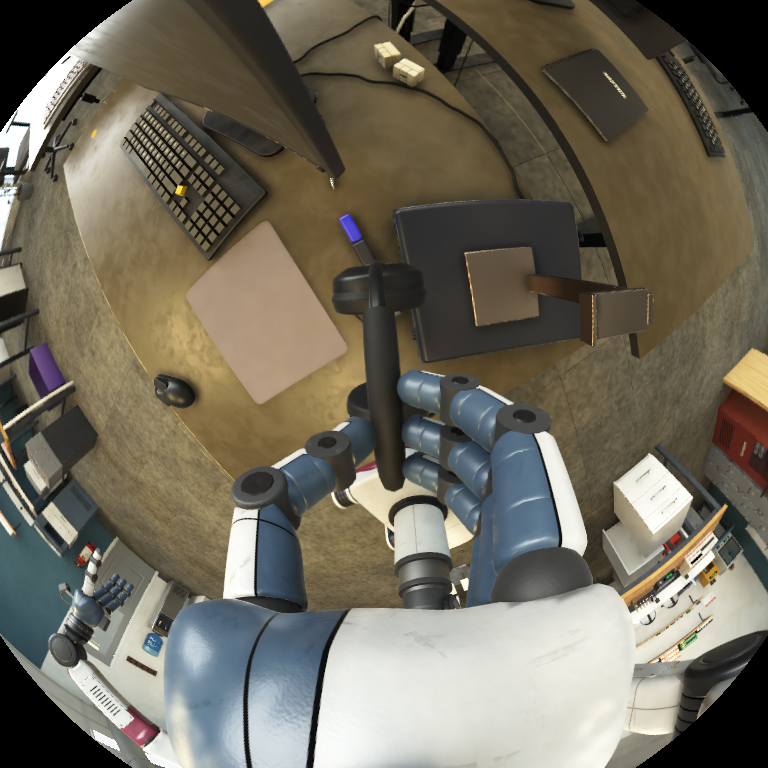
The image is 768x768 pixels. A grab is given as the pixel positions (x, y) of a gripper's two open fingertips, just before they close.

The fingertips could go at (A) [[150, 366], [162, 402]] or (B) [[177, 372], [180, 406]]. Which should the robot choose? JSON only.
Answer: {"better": "B", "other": "off_balance"}

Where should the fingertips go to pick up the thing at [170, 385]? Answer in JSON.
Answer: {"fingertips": [[181, 371], [184, 410]]}

